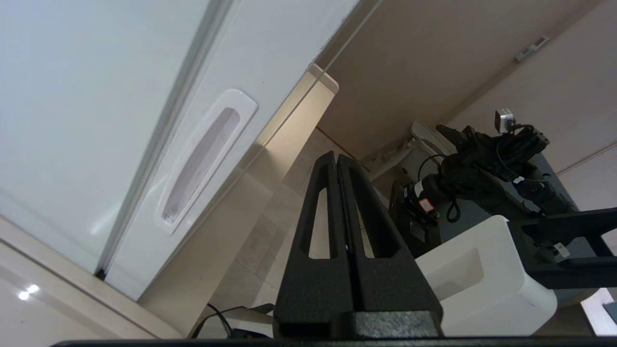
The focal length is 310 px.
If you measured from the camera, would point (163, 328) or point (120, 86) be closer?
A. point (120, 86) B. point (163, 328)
A
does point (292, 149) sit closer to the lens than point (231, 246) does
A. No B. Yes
A
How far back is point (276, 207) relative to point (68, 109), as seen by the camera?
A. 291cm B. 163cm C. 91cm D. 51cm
B
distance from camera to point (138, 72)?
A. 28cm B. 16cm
B
